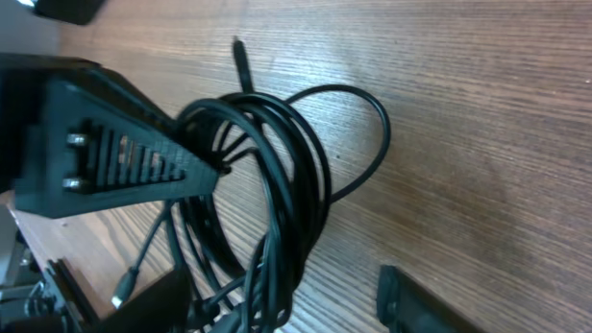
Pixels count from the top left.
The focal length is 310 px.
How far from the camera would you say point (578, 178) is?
About 15.1 centimeters.

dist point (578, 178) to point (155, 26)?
About 46.8 centimeters.

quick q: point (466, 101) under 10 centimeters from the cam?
No.

